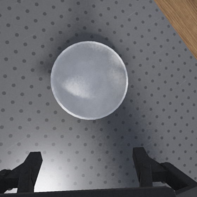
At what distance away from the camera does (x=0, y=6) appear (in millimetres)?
291

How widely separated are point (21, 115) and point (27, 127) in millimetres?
23

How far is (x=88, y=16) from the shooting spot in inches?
12.70

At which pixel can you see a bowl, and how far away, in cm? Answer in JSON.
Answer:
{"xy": [89, 80], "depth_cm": 32.0}

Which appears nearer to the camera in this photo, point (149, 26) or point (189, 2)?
point (149, 26)

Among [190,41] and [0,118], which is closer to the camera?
[0,118]

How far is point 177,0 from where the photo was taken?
105.5cm

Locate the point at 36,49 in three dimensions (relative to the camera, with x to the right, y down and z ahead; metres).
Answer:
(-0.106, -0.085, 0.304)

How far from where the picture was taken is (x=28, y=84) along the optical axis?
30.2cm

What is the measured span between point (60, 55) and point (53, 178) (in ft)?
0.70

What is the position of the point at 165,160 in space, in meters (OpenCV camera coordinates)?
(0.136, 0.126, 0.359)

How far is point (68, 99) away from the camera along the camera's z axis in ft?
0.99

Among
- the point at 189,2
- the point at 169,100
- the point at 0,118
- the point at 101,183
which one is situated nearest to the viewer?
the point at 0,118

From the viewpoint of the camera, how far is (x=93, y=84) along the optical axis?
0.32m

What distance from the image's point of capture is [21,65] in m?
0.30

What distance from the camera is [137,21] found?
0.34 m

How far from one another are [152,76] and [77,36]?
16.2 cm

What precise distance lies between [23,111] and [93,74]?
137 mm
